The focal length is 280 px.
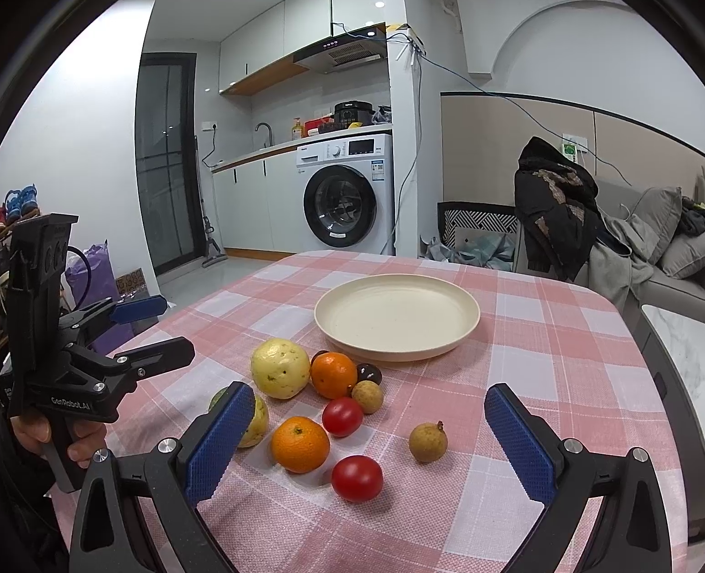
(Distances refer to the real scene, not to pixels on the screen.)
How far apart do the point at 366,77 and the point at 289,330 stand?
2.765m

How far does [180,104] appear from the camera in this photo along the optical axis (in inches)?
76.95

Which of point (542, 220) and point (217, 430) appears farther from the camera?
point (542, 220)

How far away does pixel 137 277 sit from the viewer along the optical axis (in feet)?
4.230

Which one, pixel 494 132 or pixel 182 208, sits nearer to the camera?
pixel 494 132

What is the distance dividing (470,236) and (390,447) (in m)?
2.033

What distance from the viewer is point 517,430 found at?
69 millimetres

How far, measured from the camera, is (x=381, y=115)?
160.1 cm

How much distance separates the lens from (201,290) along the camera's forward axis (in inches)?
74.33

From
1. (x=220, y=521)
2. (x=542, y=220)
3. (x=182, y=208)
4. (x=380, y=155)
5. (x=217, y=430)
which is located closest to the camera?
(x=217, y=430)

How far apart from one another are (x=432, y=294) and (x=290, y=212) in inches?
72.91

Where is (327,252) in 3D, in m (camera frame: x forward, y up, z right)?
(0.664, 0.082, -0.060)

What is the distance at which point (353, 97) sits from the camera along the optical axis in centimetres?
227.2

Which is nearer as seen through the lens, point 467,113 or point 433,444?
point 433,444

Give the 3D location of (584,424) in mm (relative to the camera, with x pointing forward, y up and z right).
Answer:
(150, -113, 195)

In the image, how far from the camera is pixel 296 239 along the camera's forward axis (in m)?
2.103

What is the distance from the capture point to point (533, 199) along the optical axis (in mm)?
880

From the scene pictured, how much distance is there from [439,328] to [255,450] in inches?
9.37

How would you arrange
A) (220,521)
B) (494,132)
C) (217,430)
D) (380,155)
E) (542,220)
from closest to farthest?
(217,430), (220,521), (542,220), (380,155), (494,132)

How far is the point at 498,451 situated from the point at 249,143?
3558mm

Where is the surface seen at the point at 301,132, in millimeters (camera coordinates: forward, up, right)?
(2365, 1490, -505)

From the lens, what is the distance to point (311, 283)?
0.486 meters

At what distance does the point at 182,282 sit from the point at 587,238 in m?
2.762
